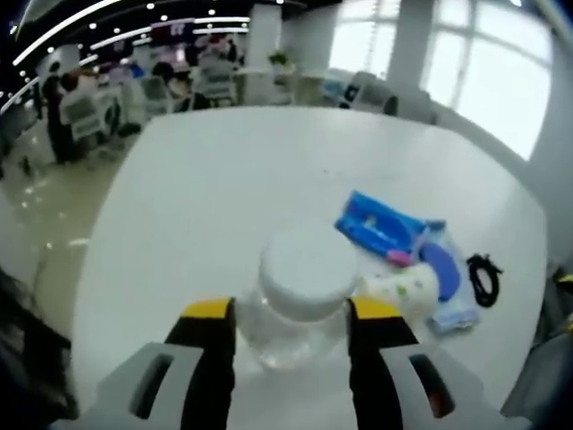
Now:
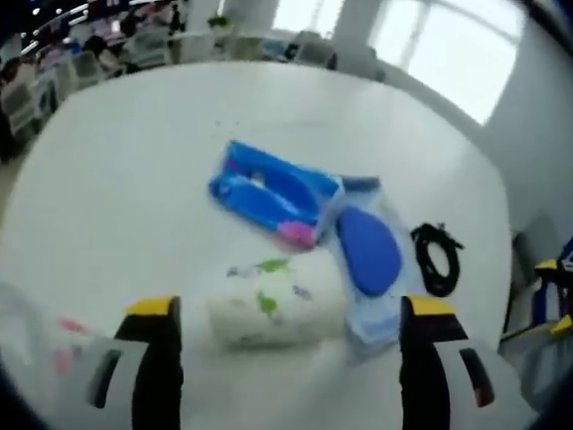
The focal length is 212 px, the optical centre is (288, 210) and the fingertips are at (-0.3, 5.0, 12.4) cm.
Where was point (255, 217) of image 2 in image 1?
[372, 246]
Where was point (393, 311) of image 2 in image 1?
[455, 310]
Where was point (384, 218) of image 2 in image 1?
[449, 250]
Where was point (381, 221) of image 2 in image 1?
[447, 252]
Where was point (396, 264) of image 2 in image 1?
[457, 282]
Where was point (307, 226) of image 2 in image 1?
[405, 253]
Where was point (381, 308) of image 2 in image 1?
[448, 308]
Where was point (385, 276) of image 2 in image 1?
[450, 289]
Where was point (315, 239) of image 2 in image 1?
[410, 262]
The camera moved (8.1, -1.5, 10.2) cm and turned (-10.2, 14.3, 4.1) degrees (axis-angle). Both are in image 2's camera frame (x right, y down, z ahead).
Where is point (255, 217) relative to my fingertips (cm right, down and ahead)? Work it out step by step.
Same point in image 1: (372, 246)
Lens distortion: too large to triangulate
Estimated depth ≈ 21.3 cm
Right of the camera = (x − centre x) × depth / focal length = (255 − 288) × 21.3 / 212 = -3.3 cm
Down from the camera = (y − centre y) × depth / focal length = (217 − 210) × 21.3 / 212 = 0.7 cm
From the fingertips = (right, down, depth) − fingertips = (-3.3, 0.7, 21.3) − (-0.3, 5.0, 12.4) = (-3.0, -4.3, 8.9) cm
Between the fingers? no
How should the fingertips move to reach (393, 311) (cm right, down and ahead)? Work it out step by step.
Same point in image 1: (455, 310)
Lens distortion: too large to triangulate
Estimated depth ≈ 17.3 cm
Right of the camera ≈ 10.4 cm
Down from the camera ≈ 9.9 cm
From the fingertips = (right, down, depth) − fingertips = (10.4, 9.9, 17.3) − (-0.3, 5.0, 12.4) = (10.7, 4.9, 4.9) cm
Between the fingers? no
